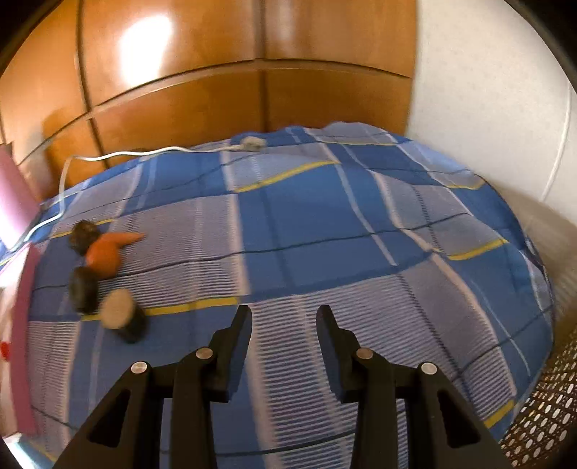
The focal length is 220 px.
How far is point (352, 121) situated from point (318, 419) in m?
0.56

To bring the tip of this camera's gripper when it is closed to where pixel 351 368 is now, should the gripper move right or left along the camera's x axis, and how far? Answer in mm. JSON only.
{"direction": "right", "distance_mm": 23}

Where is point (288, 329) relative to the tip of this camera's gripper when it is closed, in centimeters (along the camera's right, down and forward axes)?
(0.2, 1.6, 1.6)

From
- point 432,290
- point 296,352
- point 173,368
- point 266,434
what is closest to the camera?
point 173,368

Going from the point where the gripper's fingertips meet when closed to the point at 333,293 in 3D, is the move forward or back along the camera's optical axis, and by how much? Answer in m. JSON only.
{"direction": "forward", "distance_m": 0.036}

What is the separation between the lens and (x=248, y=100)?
0.38 meters

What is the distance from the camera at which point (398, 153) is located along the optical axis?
36.0cm

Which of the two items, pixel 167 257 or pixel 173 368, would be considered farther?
pixel 167 257

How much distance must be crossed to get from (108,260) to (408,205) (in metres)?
0.32

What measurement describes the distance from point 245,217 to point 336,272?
0.368 feet

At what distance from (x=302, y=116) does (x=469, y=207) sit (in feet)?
1.25

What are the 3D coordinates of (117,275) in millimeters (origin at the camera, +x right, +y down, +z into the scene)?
(-169, 24, 179)

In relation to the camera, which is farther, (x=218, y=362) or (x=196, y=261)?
(x=196, y=261)

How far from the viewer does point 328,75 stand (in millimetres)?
360

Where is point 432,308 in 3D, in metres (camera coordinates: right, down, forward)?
(0.120, 0.046, 0.146)

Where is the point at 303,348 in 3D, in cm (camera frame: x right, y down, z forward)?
(1.3, 6.3, 13.5)

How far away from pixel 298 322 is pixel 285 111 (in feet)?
1.44

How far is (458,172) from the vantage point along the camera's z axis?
1.048 ft

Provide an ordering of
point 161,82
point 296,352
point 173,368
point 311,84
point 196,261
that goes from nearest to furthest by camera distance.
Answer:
1. point 173,368
2. point 296,352
3. point 196,261
4. point 161,82
5. point 311,84

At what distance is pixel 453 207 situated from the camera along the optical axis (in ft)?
0.66

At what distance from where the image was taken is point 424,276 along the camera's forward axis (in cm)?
16.6

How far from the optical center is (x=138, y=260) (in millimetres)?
193

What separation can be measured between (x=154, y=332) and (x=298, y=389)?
0.11m

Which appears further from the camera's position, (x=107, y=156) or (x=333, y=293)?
(x=107, y=156)

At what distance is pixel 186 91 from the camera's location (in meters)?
0.33

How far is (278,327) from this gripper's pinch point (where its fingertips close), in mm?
24

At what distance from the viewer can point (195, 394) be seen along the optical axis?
5.3 centimetres
